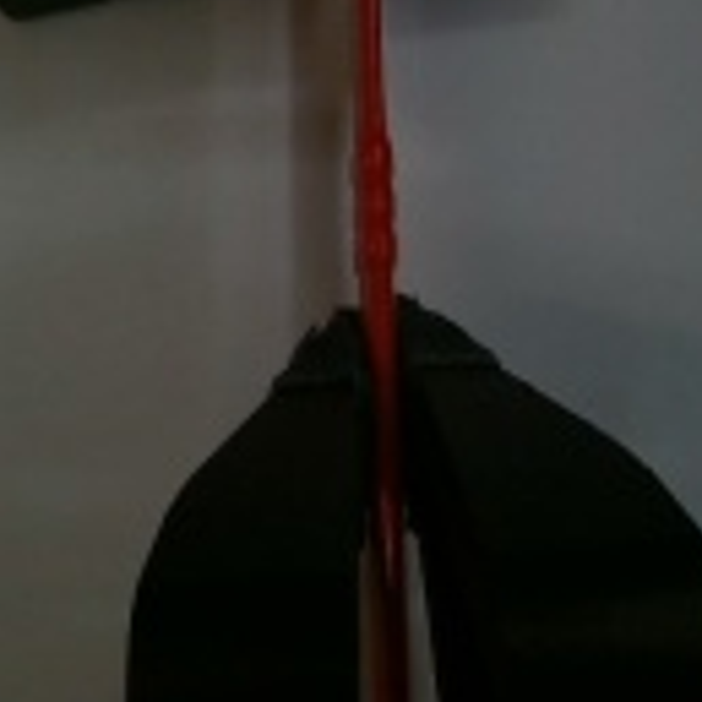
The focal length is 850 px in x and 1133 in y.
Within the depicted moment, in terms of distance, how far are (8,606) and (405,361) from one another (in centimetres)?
9.9

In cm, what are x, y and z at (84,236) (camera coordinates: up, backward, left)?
(1.7, -17.0, 5.4)

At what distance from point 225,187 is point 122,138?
2.3cm

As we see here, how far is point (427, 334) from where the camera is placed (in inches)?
4.86

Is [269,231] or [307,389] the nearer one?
[307,389]

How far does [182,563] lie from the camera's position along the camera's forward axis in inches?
3.13

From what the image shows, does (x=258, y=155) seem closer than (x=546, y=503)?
No

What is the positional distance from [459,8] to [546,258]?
4.1 cm

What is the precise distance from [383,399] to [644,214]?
7.5 centimetres

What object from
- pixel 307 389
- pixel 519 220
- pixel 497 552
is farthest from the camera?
pixel 519 220

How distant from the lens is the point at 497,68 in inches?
6.56

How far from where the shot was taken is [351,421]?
103 millimetres

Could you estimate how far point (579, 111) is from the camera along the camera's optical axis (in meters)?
0.166

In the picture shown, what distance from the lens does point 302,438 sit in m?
0.100

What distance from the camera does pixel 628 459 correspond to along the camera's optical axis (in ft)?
0.295

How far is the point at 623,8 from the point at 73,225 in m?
0.115

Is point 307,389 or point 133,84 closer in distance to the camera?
point 307,389

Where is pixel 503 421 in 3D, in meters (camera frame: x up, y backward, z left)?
(-0.006, -0.099, -0.017)

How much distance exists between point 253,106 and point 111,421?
0.179 feet

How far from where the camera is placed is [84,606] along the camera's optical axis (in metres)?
0.169

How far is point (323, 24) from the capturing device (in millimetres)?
167

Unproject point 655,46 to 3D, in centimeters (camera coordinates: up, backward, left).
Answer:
(4.5, -16.6, -6.1)

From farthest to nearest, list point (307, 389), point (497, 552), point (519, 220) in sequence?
point (519, 220) → point (307, 389) → point (497, 552)
